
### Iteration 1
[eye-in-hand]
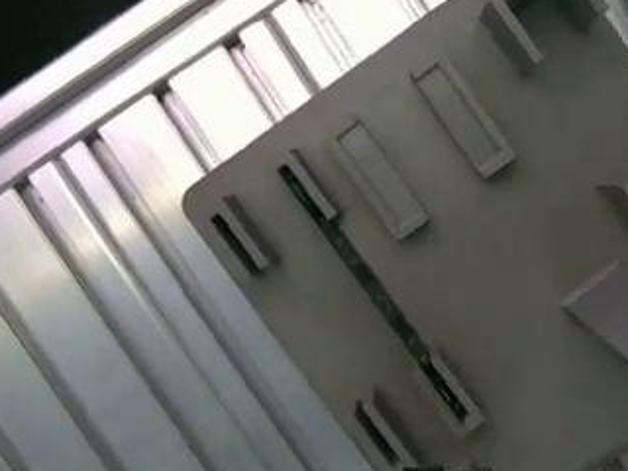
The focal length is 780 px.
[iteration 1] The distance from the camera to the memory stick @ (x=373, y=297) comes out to 0.36 m.
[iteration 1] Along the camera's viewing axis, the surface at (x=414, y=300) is 0.35 m out.

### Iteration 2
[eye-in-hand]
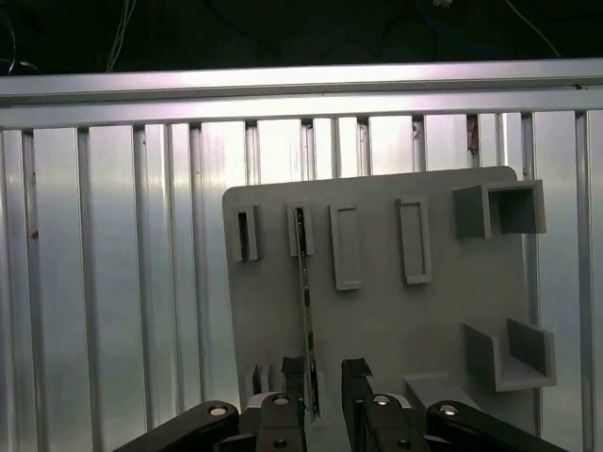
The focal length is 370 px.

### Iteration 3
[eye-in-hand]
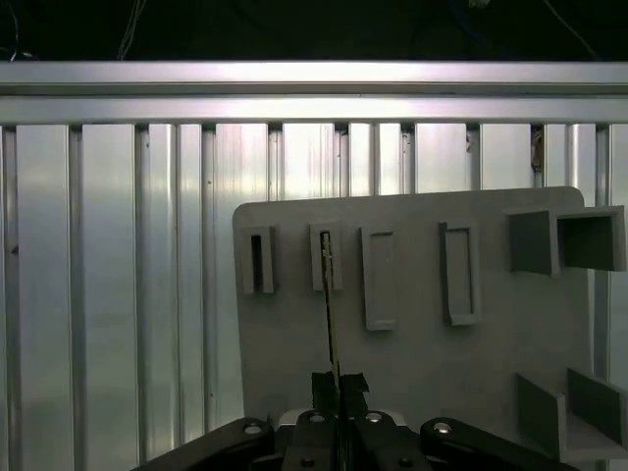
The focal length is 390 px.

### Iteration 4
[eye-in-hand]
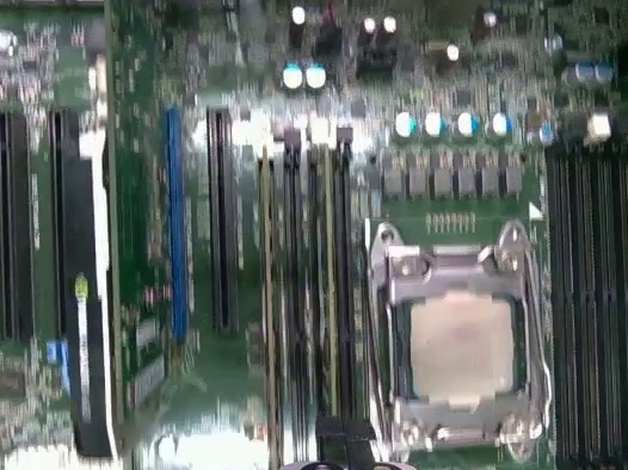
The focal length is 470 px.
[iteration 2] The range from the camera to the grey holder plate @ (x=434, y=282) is 0.26 m.
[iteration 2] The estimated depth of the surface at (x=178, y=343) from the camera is 0.27 m.
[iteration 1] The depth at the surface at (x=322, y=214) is 0.34 m.
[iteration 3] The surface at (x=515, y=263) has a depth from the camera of 0.22 m.
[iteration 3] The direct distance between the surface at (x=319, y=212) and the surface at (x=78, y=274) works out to 0.15 m.
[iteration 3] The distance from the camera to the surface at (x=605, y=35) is 1.08 m.
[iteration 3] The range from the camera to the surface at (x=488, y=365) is 0.23 m.
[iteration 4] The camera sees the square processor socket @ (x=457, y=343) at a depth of 0.19 m.
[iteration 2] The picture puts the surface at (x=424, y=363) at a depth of 0.26 m.
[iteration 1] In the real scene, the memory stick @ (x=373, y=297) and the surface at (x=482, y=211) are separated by 0.06 m, point to point.
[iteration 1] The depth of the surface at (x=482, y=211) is 0.35 m.
